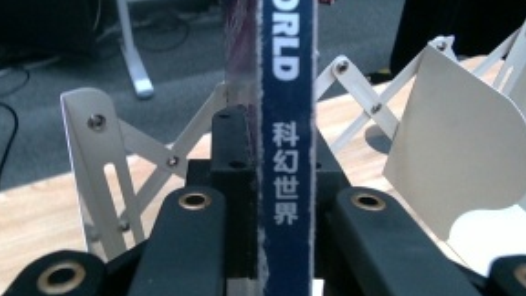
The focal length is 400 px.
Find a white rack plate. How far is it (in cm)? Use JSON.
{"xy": [462, 145], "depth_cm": 25.6}
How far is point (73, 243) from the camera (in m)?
0.324
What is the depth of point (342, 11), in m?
2.118
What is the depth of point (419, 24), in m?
1.316
